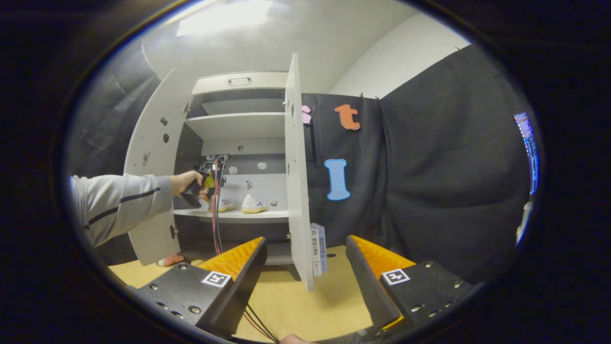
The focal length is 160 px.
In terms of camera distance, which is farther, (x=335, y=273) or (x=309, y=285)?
(x=335, y=273)

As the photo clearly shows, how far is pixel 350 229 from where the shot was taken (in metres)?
0.999

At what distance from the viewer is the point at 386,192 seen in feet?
3.613

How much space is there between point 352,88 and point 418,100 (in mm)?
1211

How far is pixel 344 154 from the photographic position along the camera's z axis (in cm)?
109.3

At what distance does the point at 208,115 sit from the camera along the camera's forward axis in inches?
30.31

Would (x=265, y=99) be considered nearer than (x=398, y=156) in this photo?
Yes

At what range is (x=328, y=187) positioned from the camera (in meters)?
1.036

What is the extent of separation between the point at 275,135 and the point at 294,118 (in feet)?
1.742

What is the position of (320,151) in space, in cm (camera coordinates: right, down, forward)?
(10.7, -16.4, 108.1)

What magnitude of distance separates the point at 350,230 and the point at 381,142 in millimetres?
807

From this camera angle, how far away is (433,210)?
0.685 metres

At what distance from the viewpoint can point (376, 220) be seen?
1065 millimetres

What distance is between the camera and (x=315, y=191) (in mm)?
1026

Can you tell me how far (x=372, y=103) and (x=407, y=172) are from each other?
777mm

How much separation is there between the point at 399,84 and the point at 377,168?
2.938ft

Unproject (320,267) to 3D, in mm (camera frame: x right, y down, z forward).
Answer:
(68, 474, 567)

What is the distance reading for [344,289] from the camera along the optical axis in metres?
0.416

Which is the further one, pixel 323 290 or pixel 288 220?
pixel 288 220

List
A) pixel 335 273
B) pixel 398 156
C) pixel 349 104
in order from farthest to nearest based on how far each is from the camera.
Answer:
pixel 349 104 > pixel 398 156 > pixel 335 273

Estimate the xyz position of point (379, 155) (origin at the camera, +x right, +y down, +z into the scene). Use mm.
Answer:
(572, -149, 1112)

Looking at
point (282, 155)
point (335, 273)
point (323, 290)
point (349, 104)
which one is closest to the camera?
point (323, 290)

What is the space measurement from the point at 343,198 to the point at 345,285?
2.164ft
